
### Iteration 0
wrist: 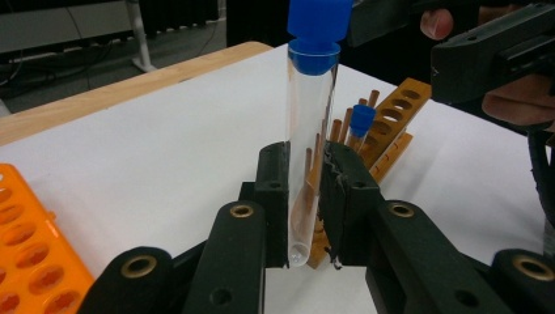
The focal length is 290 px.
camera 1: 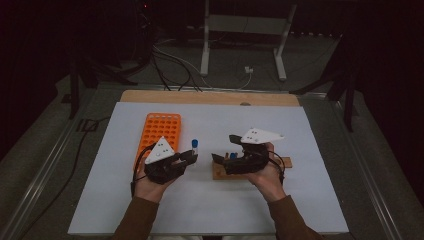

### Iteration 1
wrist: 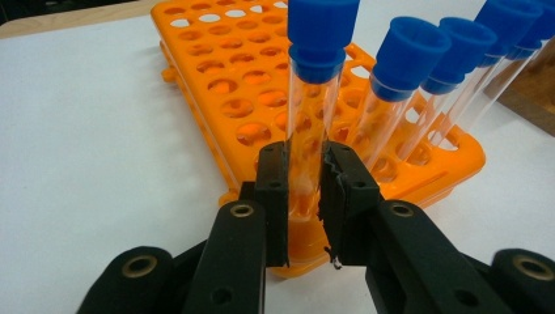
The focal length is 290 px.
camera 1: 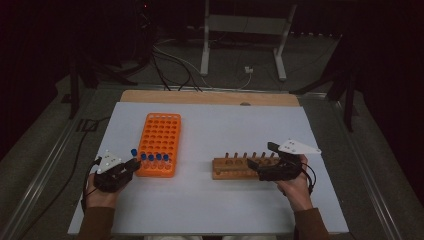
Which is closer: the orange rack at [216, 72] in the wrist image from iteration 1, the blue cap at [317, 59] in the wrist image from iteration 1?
the blue cap

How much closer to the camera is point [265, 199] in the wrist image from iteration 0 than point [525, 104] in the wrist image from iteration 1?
6.2 inches

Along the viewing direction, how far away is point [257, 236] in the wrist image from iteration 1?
approximately 2.5 inches

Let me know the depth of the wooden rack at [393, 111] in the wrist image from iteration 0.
approximately 11.2 inches

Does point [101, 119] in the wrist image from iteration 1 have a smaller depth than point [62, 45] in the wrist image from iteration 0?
yep

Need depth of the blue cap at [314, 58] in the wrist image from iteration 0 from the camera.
approximately 2.6 inches

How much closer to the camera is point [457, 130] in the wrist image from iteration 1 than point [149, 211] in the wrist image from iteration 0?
4.5 inches

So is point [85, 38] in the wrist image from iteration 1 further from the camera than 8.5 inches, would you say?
yep

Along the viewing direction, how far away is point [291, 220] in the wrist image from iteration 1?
approximately 3.9 inches

